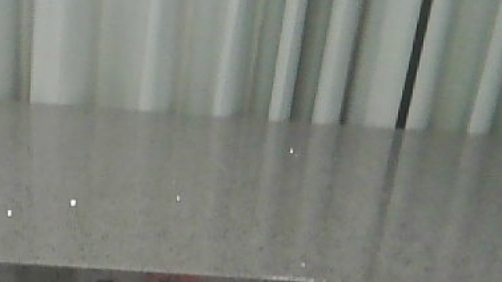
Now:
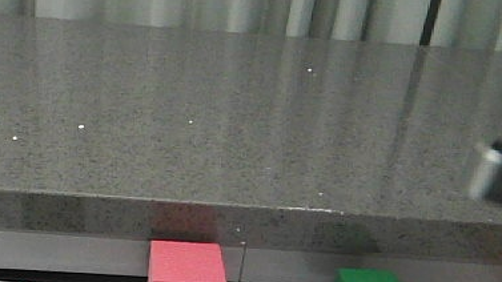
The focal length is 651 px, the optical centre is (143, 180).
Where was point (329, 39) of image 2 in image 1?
[310, 122]
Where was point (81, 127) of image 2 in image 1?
[74, 202]
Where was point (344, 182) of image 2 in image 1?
[325, 253]
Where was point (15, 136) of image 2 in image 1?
[10, 211]
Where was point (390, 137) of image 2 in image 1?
[369, 212]
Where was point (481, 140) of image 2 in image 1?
[457, 215]
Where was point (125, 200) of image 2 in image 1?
[115, 270]
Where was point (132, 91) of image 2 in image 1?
[122, 169]
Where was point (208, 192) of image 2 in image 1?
[195, 262]
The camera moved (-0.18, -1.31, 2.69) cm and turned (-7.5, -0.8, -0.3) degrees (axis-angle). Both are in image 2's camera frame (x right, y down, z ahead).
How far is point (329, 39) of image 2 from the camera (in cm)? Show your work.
Same point in image 1: (310, 122)
Lens distortion: small
With the camera's turn undone = (310, 122) rotated by (7.5, 0.8, 0.3) degrees = (324, 35)
Shift in x = 324 − 329 = -5 px, too small to triangulate
Depth ≈ 113.8 cm
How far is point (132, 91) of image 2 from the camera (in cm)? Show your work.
Same point in image 1: (122, 169)
Lens distortion: small
With the camera's turn undone = (122, 169) rotated by (7.5, 0.8, 0.3) degrees = (131, 83)
Shift in y = 83 − 91 = -8 px, too small to triangulate
Depth ≈ 80.7 cm
